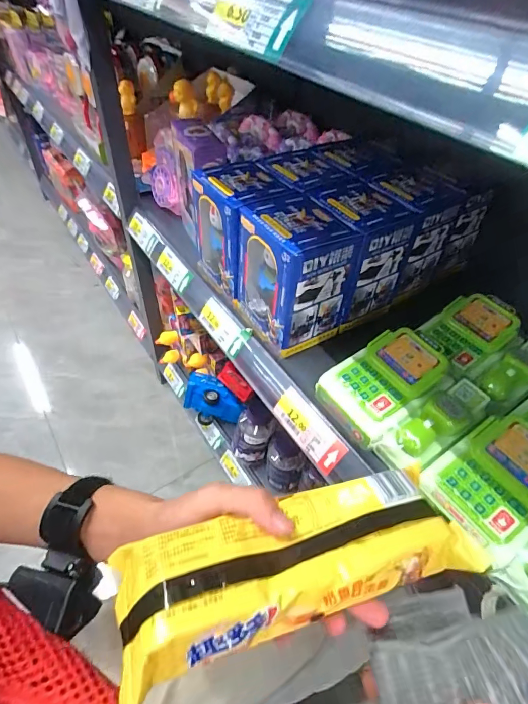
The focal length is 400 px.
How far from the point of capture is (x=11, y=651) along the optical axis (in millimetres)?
302

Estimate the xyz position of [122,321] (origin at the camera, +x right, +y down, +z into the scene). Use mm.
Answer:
(-424, -93, 1192)

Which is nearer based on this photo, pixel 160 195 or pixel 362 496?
pixel 362 496

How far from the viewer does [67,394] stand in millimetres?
1054

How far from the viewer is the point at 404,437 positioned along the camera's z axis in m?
0.36

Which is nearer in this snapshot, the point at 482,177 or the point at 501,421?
the point at 501,421

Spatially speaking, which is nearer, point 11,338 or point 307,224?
point 307,224

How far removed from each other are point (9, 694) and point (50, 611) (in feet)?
0.30

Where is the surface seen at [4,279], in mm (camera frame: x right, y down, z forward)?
(-941, -266, 1446)

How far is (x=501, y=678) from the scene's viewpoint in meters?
0.23

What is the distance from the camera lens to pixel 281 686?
0.35 m

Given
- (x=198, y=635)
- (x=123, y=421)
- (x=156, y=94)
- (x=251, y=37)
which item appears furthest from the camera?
(x=123, y=421)

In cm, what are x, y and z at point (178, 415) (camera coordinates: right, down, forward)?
(-21.3, 15.9, 99.8)

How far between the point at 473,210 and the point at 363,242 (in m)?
0.21

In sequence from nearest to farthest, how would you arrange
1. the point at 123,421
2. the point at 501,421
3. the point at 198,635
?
the point at 198,635 < the point at 501,421 < the point at 123,421

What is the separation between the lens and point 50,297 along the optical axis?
132.7 centimetres

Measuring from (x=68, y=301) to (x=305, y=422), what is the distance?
1.13 metres

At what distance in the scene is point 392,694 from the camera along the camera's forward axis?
0.23 meters

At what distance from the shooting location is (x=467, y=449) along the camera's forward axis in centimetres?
34.5

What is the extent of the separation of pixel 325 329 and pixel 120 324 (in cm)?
87.3

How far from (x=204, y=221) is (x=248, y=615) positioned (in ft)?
1.38

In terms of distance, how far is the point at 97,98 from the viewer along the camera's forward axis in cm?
74.2

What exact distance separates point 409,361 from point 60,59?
1121mm
